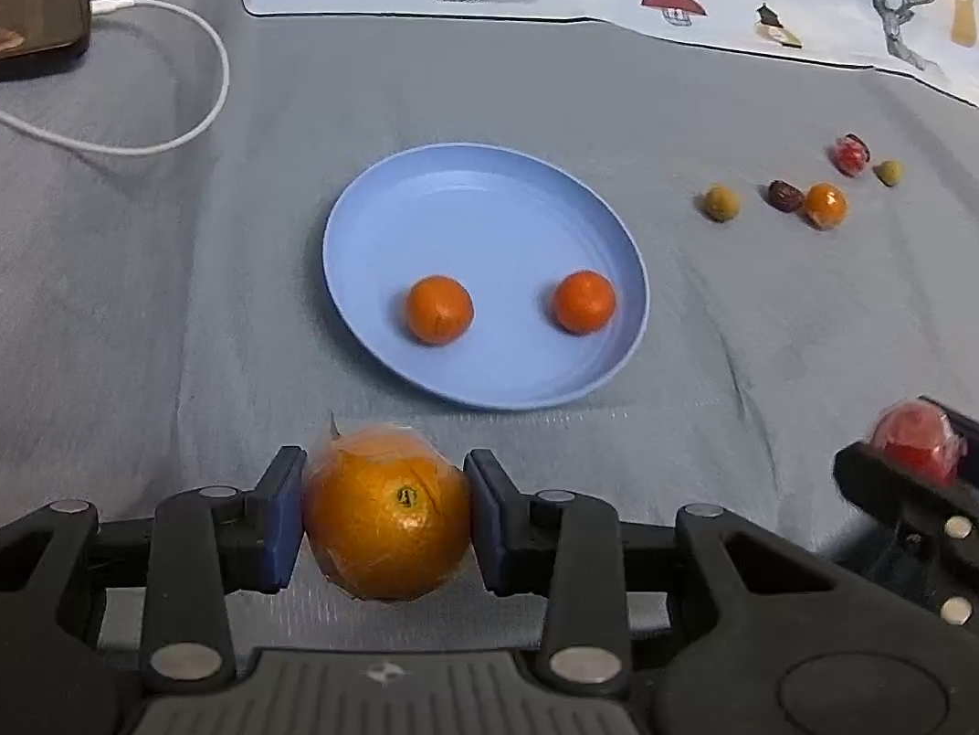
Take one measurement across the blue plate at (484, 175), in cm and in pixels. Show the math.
True size ≈ 20.0 cm
Opposite edges: (340, 195), (628, 358)
Size in the image = √((628 - 340)² + (358 - 195)²) = 331 px
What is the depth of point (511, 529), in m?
0.101
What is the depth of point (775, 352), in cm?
40.2
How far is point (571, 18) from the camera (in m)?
0.614
